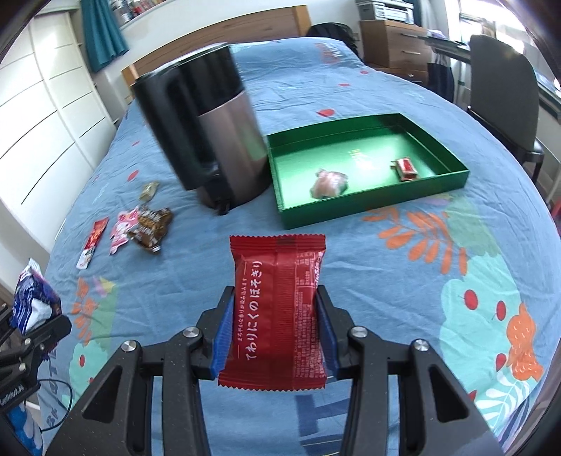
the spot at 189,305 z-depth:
9 inches.
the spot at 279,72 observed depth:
34 inches.
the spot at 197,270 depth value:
10 inches.
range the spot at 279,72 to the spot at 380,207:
39 inches.
